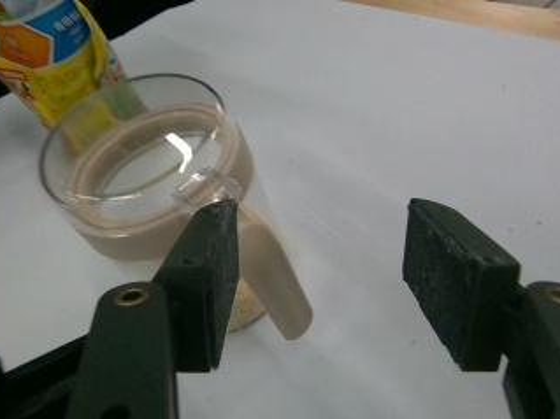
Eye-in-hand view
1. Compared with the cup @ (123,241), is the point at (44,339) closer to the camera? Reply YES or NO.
NO.
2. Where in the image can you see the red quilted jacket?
Can't see any red quilted jacket.
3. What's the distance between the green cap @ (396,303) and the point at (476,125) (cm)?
Not in view.
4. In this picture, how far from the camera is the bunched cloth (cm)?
Not visible.
